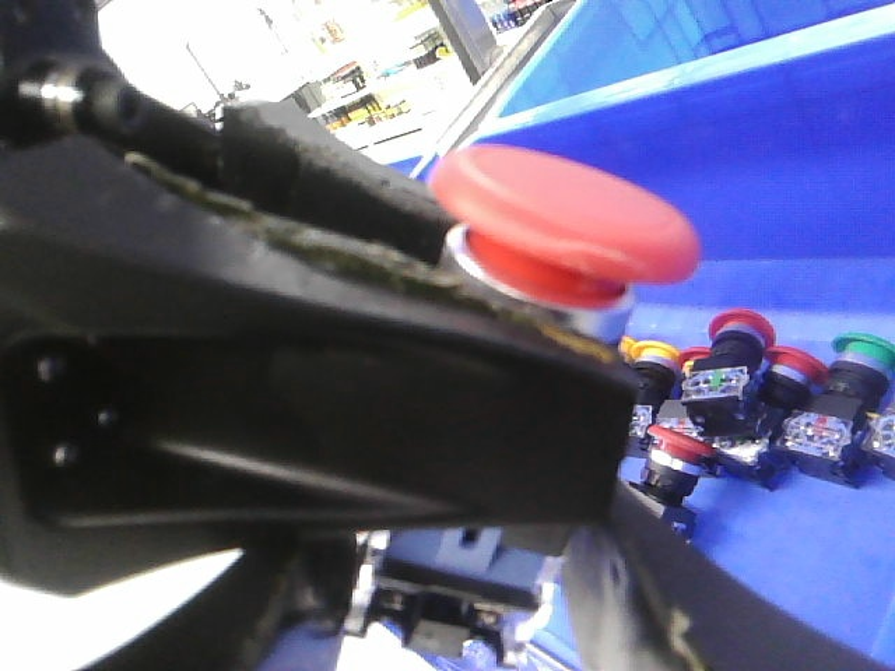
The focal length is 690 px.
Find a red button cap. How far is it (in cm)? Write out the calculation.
Location: (564, 231)
Edges: (432, 188), (688, 274)
Size in the image = sqrt((688 - 432)^2 + (274 - 188)^2) = 270 px
Physical size: about 3.8 cm
Distance = focal length * physical size / size in the image = 690 * 3.8 / 270 = 9.7 cm
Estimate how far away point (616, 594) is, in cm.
8.5
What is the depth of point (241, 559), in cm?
8.3
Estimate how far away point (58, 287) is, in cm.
7.0
